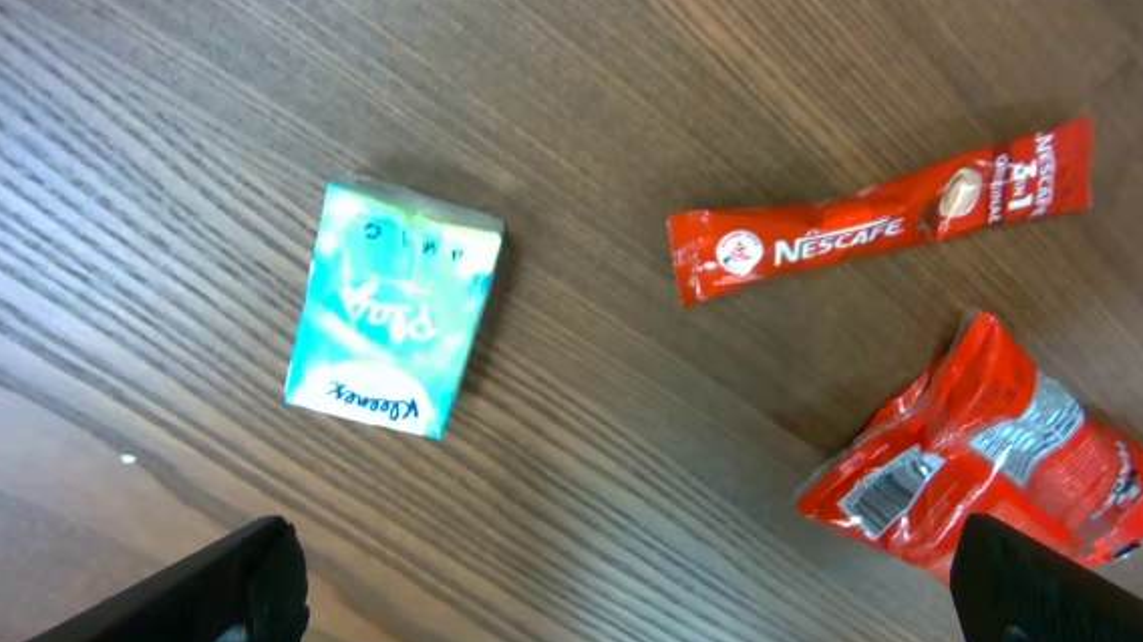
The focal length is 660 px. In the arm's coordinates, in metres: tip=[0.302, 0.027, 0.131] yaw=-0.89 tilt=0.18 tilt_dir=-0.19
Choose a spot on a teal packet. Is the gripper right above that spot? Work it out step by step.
Teal packet: at (407, 248)
Where the gripper would land: (571, 282)
Error right in the picture ≈ -0.049 m
Error up in the picture ≈ 0.020 m
Picture right, in the arm's axes = (cos(yaw), sin(yaw)) = (cos(-0.89), sin(-0.89)) = (0.629, -0.777)
Picture up, in the arm's axes = (-sin(yaw), cos(yaw)) = (0.777, 0.629)
Move = error right · picture right + error up · picture up = -0.049 · (0.629, -0.777) + 0.020 · (0.777, 0.629) = (-0.015, 0.051) m
Goal = tip + move = (0.302, 0.027) + (-0.015, 0.051) = (0.287, 0.078) m
Length of the move = √((-0.015)² + 0.051²) = 0.053 m
Lined up (within 0.02 m)? 0.053 ≥ 0.02, so no
